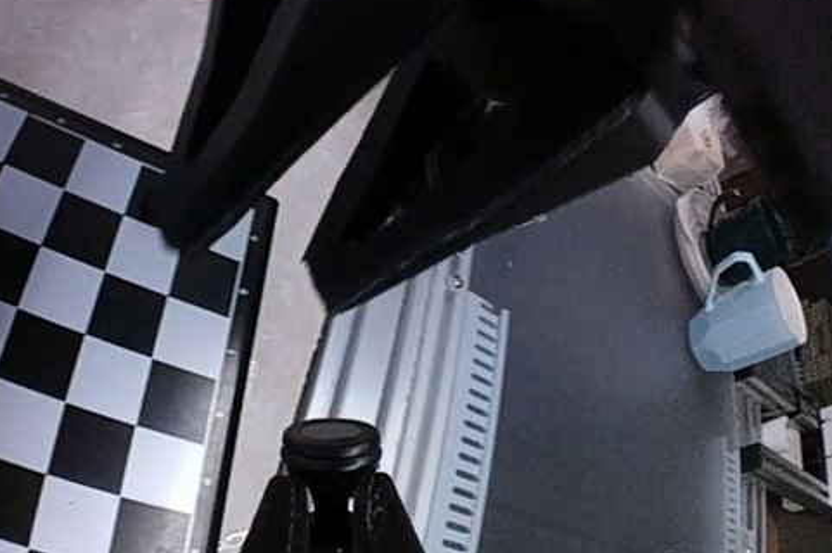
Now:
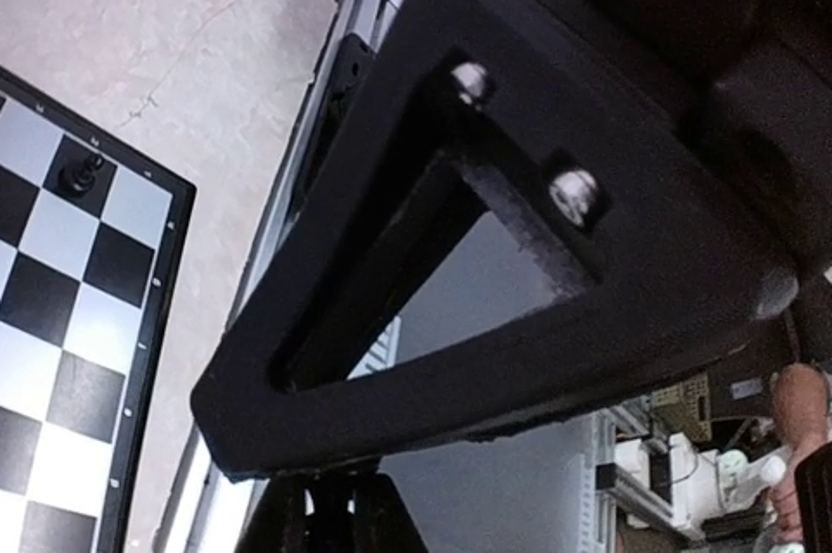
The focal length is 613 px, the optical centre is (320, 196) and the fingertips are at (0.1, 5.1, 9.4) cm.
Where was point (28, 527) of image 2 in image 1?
[121, 524]
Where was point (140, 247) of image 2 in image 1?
[224, 261]
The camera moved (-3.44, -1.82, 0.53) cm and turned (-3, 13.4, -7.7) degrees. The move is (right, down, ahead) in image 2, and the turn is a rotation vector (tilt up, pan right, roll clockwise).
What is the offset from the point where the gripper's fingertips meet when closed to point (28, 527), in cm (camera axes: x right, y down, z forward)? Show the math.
Same point in image 1: (121, 524)
Lens distortion: too large to triangulate
Estimated depth ≈ 18.9 cm
Right of the camera ≈ -11.0 cm
Down from the camera ≈ 12.5 cm
Offset = (right, down, depth) − fingertips = (-11.0, 12.5, 18.9) − (0.1, 5.1, 9.4) = (-11.1, 7.4, 9.5) cm
Between the fingers? no
